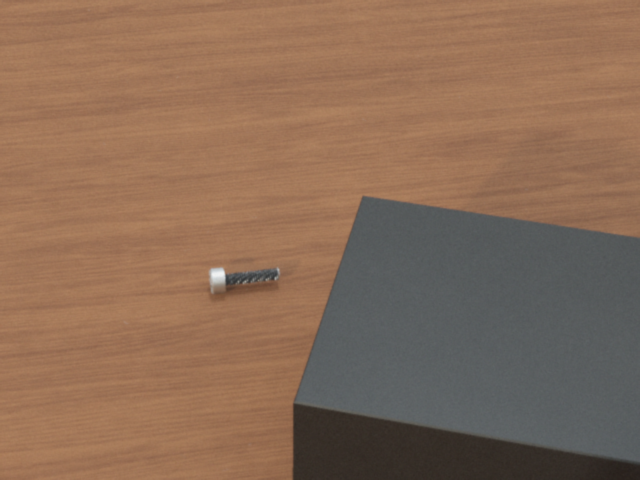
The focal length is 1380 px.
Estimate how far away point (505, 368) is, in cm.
63.7
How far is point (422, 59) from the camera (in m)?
1.019
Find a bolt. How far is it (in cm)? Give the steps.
Pixel: (239, 278)
Edges: (210, 281), (277, 280)
Span in pixels = √((277 − 210)² + (281 − 280)²) = 67 px
Actual span ≈ 4.0 cm
Depth = focal length × actual span ÷ span in pixels = 1380 × 4.0 ÷ 67 = 82.4 cm
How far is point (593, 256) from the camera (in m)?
0.700
